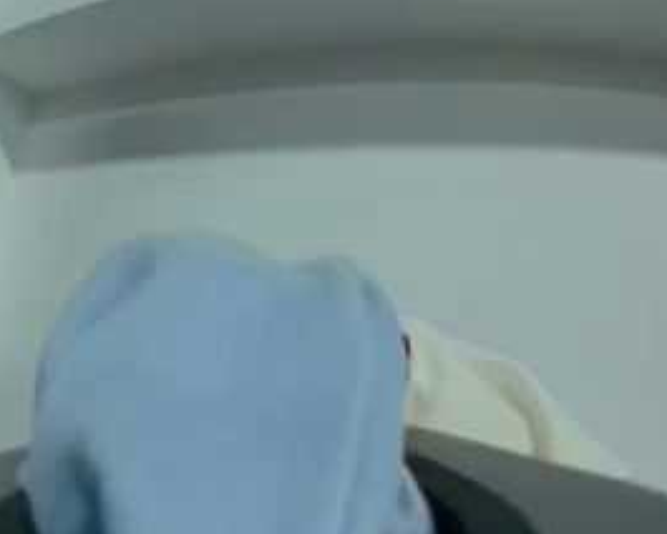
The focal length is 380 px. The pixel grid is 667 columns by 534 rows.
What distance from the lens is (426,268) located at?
428 mm

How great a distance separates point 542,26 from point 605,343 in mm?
387

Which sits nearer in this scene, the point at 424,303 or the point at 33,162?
the point at 424,303

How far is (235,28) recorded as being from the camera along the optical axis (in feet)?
1.360

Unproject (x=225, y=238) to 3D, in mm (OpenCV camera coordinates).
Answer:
(-129, -34, 442)

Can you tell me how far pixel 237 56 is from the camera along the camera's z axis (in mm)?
468

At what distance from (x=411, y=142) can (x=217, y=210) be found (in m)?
0.252

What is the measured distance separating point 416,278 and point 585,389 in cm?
23.2

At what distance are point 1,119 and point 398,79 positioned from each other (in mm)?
616

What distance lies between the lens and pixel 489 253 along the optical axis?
42.8cm

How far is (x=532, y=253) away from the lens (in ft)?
1.398

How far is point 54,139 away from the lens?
478 mm

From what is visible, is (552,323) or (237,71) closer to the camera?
(552,323)

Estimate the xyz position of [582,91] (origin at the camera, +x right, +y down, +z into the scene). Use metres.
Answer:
(0.342, -0.223, 0.452)

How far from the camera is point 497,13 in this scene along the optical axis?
0.402m

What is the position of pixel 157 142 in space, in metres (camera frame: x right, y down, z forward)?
(-0.239, -0.172, 0.467)

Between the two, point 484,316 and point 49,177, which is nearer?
point 484,316

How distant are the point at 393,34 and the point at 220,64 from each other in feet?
0.792

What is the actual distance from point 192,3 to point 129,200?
26.6 centimetres

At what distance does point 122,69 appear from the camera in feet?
1.515

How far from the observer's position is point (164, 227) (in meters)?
0.447
